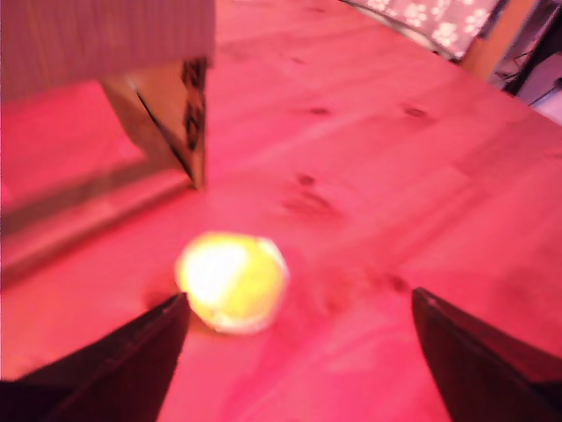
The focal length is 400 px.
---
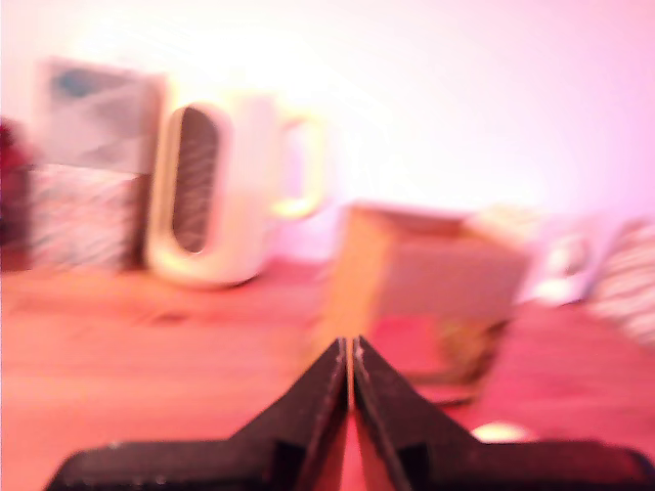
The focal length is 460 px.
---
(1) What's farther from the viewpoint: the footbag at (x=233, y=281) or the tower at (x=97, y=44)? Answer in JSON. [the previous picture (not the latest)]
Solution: {"result": "footbag"}
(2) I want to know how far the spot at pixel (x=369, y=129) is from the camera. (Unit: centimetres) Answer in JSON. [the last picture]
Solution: {"result_cm": 72.5}
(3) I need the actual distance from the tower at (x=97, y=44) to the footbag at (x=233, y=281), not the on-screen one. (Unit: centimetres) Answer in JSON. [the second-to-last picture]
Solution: {"result_cm": 13.3}
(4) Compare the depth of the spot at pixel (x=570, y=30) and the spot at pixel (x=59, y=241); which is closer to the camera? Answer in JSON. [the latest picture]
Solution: {"result": "spot at pixel (x=59, y=241)"}
